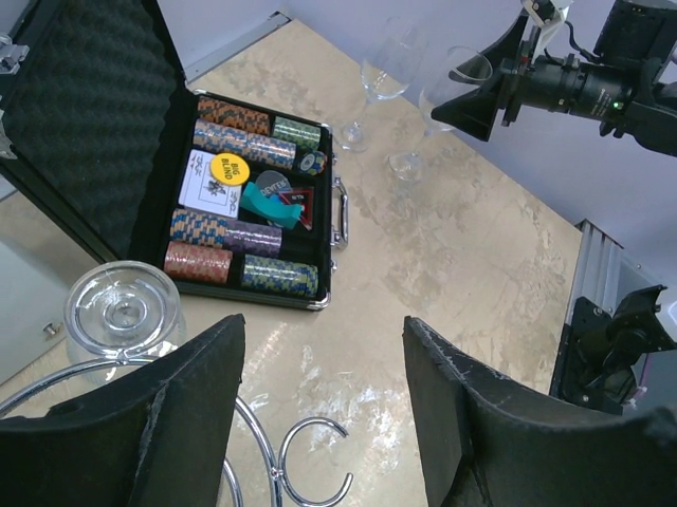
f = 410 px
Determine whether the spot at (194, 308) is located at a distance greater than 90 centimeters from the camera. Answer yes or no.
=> no
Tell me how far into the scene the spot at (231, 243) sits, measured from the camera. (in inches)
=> The depth is 18.8 inches.
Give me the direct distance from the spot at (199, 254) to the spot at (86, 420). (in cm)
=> Looks like 40.9 centimeters.
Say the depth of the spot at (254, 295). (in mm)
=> Around 466 millimeters.
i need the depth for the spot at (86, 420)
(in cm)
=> Roughly 6.1 centimeters from the viewpoint.
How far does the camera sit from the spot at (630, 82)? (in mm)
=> Maybe 431 millimeters.
